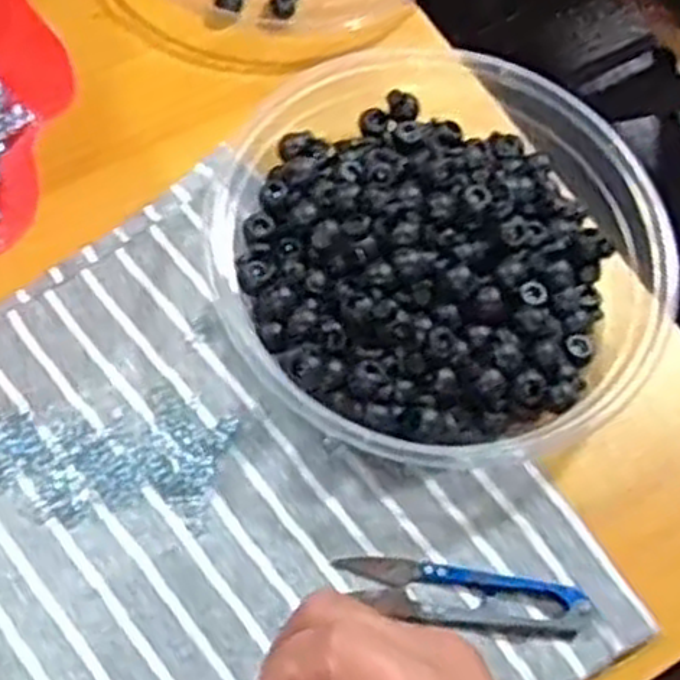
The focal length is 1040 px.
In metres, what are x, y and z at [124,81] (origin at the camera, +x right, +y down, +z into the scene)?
(-0.113, -0.135, 0.532)

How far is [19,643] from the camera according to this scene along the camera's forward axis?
0.404m

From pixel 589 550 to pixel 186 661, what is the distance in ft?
0.577

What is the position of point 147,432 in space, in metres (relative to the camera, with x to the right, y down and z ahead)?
(-0.084, 0.040, 0.447)

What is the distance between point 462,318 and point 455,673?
6.83 inches

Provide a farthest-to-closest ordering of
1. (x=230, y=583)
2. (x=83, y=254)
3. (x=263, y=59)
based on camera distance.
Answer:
(x=263, y=59) → (x=83, y=254) → (x=230, y=583)

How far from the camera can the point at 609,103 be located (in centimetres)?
124.8

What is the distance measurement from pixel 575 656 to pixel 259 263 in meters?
0.210

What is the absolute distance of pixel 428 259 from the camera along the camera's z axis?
467 millimetres

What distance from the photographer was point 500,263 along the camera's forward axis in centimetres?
47.2

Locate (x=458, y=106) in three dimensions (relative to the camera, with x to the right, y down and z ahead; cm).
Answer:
(5.7, -11.5, 52.2)

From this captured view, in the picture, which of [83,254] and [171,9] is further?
[171,9]

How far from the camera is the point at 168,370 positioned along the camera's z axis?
1.513ft

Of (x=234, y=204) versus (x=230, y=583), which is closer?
(x=230, y=583)

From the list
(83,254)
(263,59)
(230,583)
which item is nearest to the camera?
(230,583)

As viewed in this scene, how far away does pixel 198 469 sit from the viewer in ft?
1.454

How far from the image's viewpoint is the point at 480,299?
0.462 m

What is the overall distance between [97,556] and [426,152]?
0.776 ft

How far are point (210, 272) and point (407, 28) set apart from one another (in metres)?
0.180

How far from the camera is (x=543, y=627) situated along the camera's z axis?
440 mm

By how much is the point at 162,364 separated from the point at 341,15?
221 mm

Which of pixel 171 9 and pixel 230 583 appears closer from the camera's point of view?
pixel 230 583

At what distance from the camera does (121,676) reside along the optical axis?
1.344 ft
